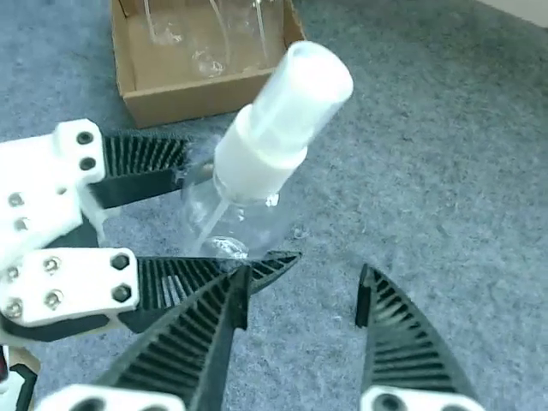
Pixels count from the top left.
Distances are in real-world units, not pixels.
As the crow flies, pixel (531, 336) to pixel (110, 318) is 27.5 centimeters.
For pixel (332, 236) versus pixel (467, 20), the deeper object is pixel (467, 20).
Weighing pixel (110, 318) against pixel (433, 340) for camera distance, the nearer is pixel (433, 340).
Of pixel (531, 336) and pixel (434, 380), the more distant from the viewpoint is pixel (531, 336).
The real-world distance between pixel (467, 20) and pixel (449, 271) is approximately 27.4 centimeters.
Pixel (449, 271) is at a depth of 28.6 centimeters.
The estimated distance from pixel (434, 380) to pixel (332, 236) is 21.5 centimeters.
